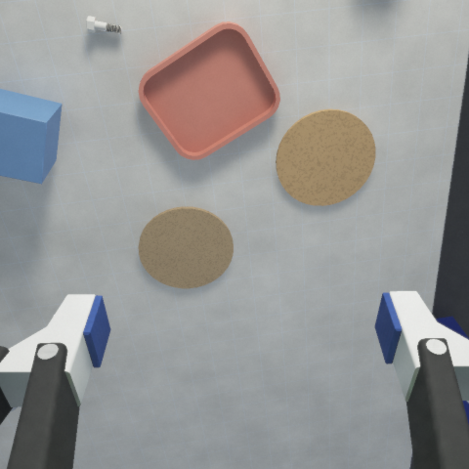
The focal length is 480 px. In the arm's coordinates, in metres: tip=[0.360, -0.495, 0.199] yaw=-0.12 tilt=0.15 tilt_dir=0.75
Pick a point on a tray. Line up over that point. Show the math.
Tray: at (210, 91)
Where the gripper would land: (205, 82)
Offset right in the image ~ 0.003 m
Offset up in the image ~ -0.007 m
Image right, in the arm's axes = (cos(yaw), sin(yaw)) = (cos(-0.12), sin(-0.12)) = (0.993, -0.120)
Image up, in the arm's axes = (-sin(yaw), cos(yaw)) = (0.120, 0.993)
Move = offset right * image right + offset up * image up = 0.003 * (0.993, -0.120) + (-0.007) * (0.120, 0.993) = (0.002, -0.007) m
Target = tip + move = (0.360, -0.495) + (0.002, -0.007) = (0.362, -0.502) m
Distance to move = sqrt(0.002**2 + (-0.007)**2) = 0.007 m
Lined up to begin with (within 0.02 m)? 0.007 < 0.02, so yes
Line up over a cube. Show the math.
Cube: at (14, 135)
Where the gripper would land: (205, 82)
Offset right in the image ~ -0.137 m
Offset up in the image ~ -0.022 m
Image right, in the arm's axes = (cos(yaw), sin(yaw)) = (cos(-0.12), sin(-0.12)) = (0.993, -0.120)
Image up, in the arm's axes = (-sin(yaw), cos(yaw)) = (0.120, 0.993)
Move = offset right * image right + offset up * image up = -0.137 * (0.993, -0.120) + (-0.022) * (0.120, 0.993) = (-0.139, -0.005) m
Target = tip + move = (0.360, -0.495) + (-0.139, -0.005) = (0.221, -0.500) m
Distance to move = sqrt((-0.139)**2 + (-0.005)**2) = 0.139 m
Lined up to begin with (within 0.02 m)? 0.139 >= 0.02, so no
